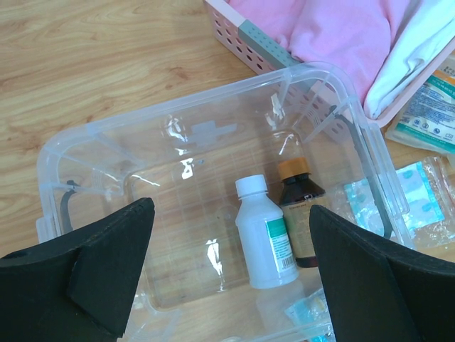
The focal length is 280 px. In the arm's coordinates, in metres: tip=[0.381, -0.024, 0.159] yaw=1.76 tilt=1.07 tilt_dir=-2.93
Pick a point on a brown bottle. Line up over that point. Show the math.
Brown bottle: at (302, 192)
Going straight down, the gripper lands at: (236, 217)
Offset right in the picture ≈ 0.059 m
Offset up in the picture ≈ 0.023 m
Picture right, in the arm's axes = (cos(yaw), sin(yaw)) = (cos(1.76), sin(1.76)) = (-0.188, 0.982)
Picture up, in the arm's axes = (-sin(yaw), cos(yaw)) = (-0.982, -0.188)
Move = offset right × picture right + offset up × picture up = 0.059 × (-0.188, 0.982) + 0.023 × (-0.982, -0.188) = (-0.034, 0.054) m
Goal = tip + move = (0.381, -0.024) + (-0.034, 0.054) = (0.347, 0.030) m
Length of the move = √((-0.034)² + 0.054²) = 0.064 m
Lined up to begin with (within 0.02 m)? 0.064 ≥ 0.02, so no
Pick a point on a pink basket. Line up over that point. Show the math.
Pink basket: at (226, 21)
Going straight down, the gripper lands at: (236, 217)
Offset right in the picture ≈ -0.011 m
Offset up in the picture ≈ 0.169 m
Picture right, in the arm's axes = (cos(yaw), sin(yaw)) = (cos(1.76), sin(1.76)) = (-0.188, 0.982)
Picture up, in the arm's axes = (-sin(yaw), cos(yaw)) = (-0.982, -0.188)
Move = offset right × picture right + offset up × picture up = -0.011 × (-0.188, 0.982) + 0.169 × (-0.982, -0.188) = (-0.164, -0.043) m
Goal = tip + move = (0.381, -0.024) + (-0.164, -0.043) = (0.217, -0.067) m
Length of the move = √((-0.164)² + (-0.043)²) = 0.170 m
Lined up to begin with (within 0.02 m)? 0.170 ≥ 0.02, so no
